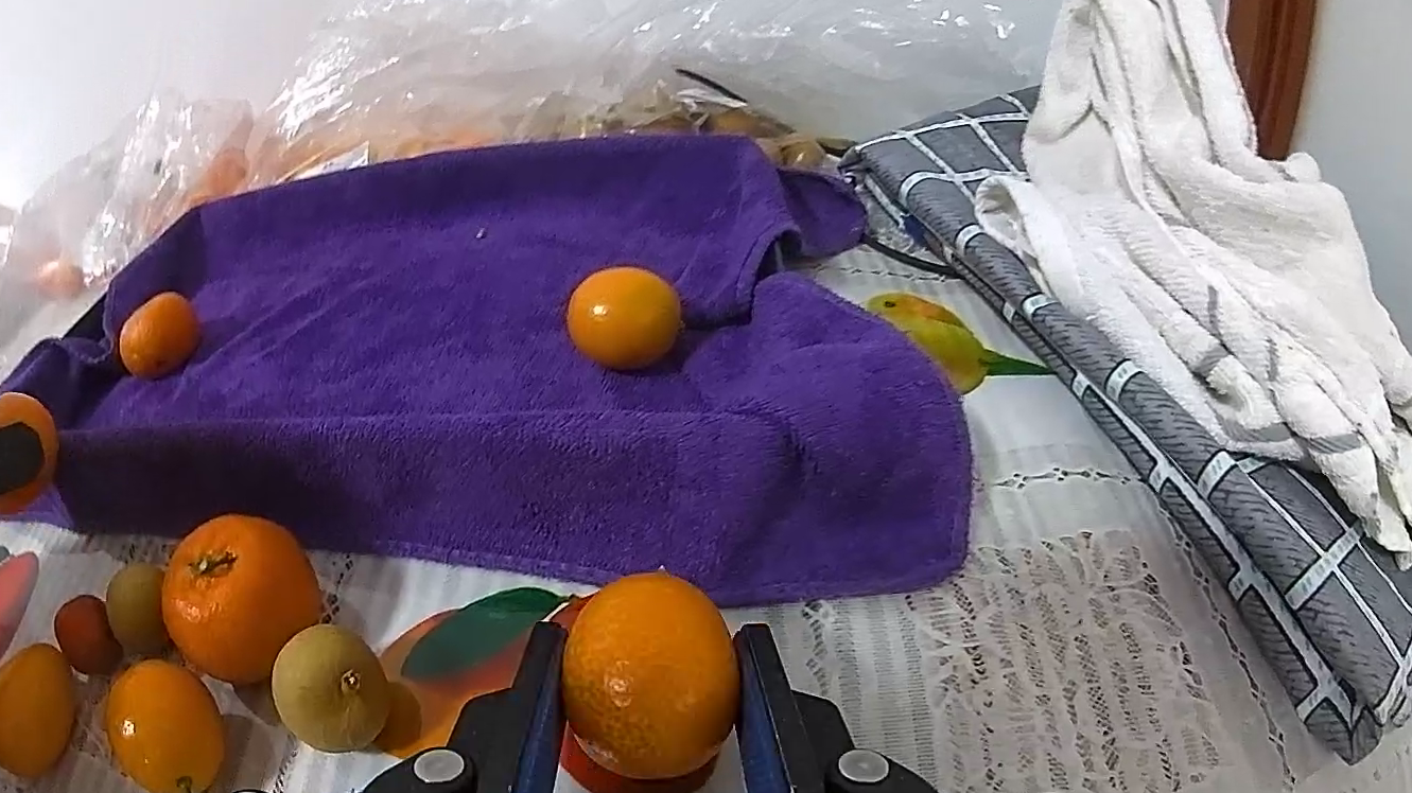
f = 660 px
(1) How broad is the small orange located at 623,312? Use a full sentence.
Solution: In reality, the small orange located at 623,312 is 1.4 inches wide.
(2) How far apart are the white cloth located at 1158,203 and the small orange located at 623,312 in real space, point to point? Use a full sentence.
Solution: Going straight from the white cloth located at 1158,203 to the small orange located at 623,312 covers 7.7 inches.
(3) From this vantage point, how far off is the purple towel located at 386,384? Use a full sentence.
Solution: The camera is separated from the purple towel located at 386,384 by 8.4 inches.
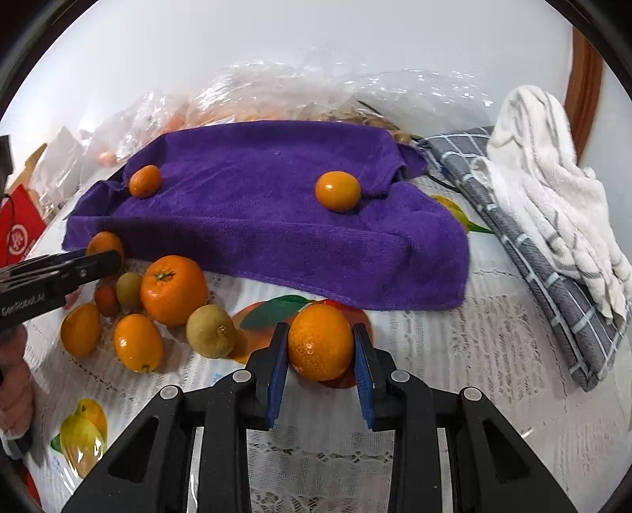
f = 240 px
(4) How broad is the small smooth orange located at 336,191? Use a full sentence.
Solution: In reality, the small smooth orange located at 336,191 is 1.4 inches wide.
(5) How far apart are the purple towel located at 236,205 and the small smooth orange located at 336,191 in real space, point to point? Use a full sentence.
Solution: Going straight from the purple towel located at 236,205 to the small smooth orange located at 336,191 covers 3.5 inches.
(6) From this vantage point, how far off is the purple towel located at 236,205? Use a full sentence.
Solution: The camera is separated from the purple towel located at 236,205 by 7.8 inches.
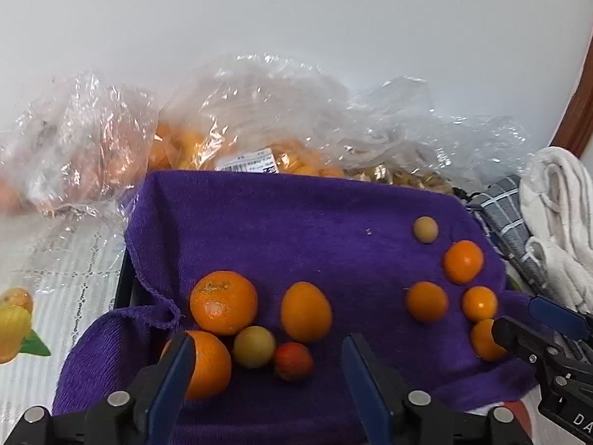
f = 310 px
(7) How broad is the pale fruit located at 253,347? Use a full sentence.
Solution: In reality, the pale fruit located at 253,347 is 0.9 inches wide.
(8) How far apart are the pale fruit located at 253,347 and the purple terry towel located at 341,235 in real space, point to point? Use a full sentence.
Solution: Going straight from the pale fruit located at 253,347 to the purple terry towel located at 341,235 covers 5.7 inches.
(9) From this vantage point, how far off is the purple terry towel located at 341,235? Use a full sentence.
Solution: The camera is separated from the purple terry towel located at 341,235 by 10.7 inches.
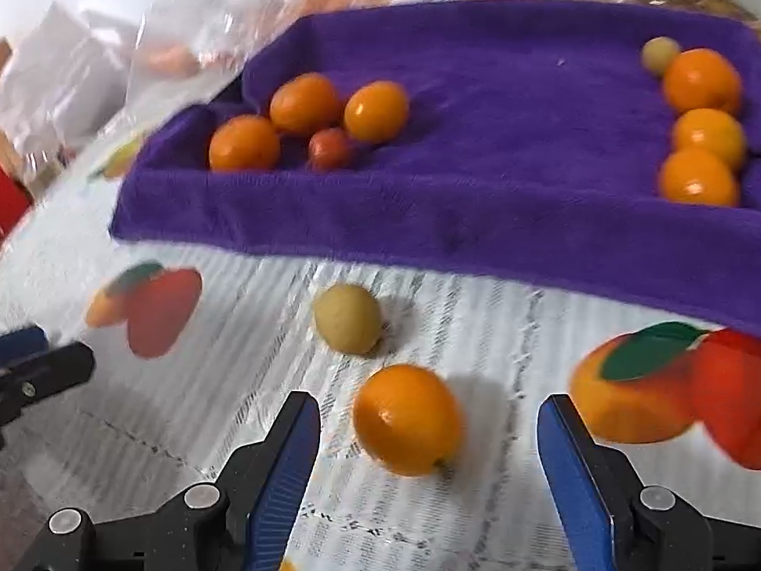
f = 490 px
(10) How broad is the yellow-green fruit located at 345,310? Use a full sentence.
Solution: In reality, the yellow-green fruit located at 345,310 is 0.9 inches wide.
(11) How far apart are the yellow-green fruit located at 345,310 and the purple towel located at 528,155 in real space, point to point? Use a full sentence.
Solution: Going straight from the yellow-green fruit located at 345,310 to the purple towel located at 528,155 covers 4.7 inches.
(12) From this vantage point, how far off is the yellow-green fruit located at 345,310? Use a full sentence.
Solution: The camera is separated from the yellow-green fruit located at 345,310 by 6.4 inches.
